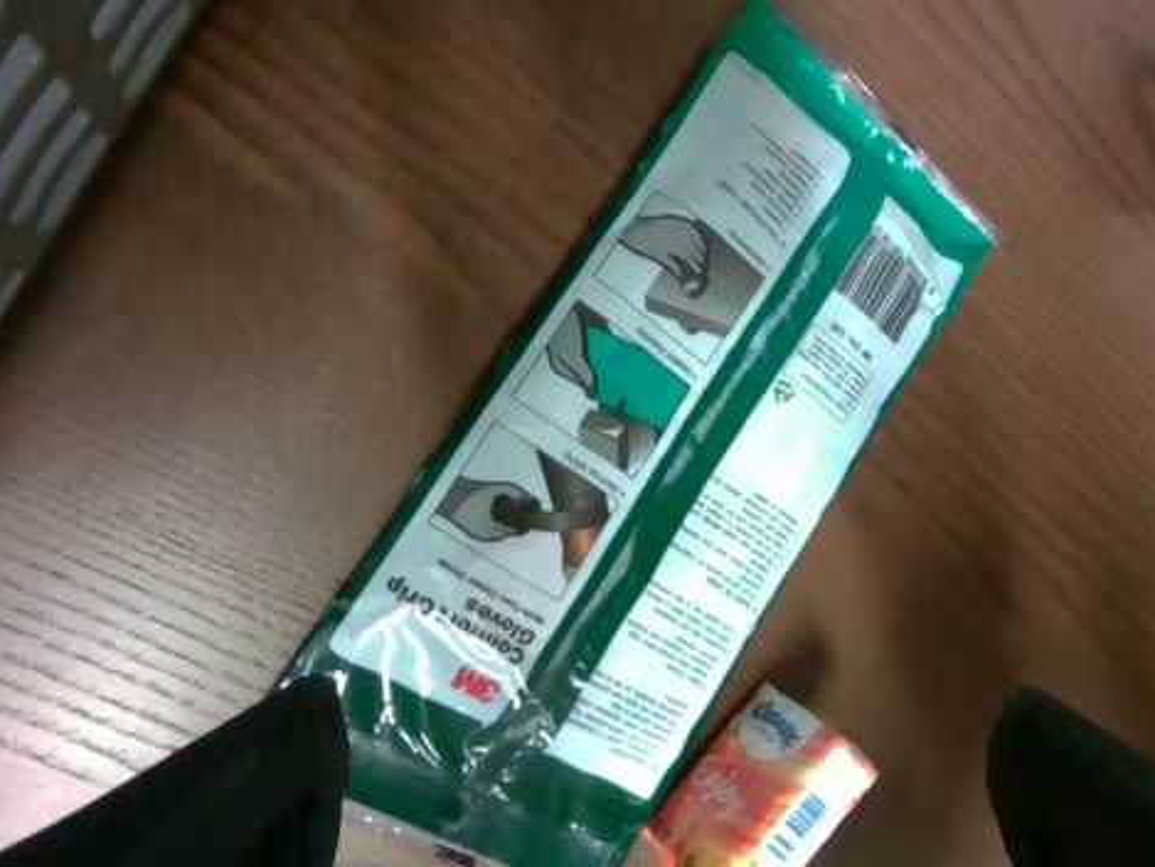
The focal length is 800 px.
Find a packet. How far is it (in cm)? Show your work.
Pixel: (555, 599)
Edges: (417, 826), (878, 113)
Size in the image = √((878 - 417)² + (826 - 113)²) = 849 px
Real size ≈ 30.2 cm
Distance = focal length × real size / size in the image = 800 × 30.2 / 849 = 28.5 cm
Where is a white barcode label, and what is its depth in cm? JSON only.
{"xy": [882, 284], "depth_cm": 30.7}
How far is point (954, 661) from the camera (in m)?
0.35
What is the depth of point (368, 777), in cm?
25.4
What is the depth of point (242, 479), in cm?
24.2
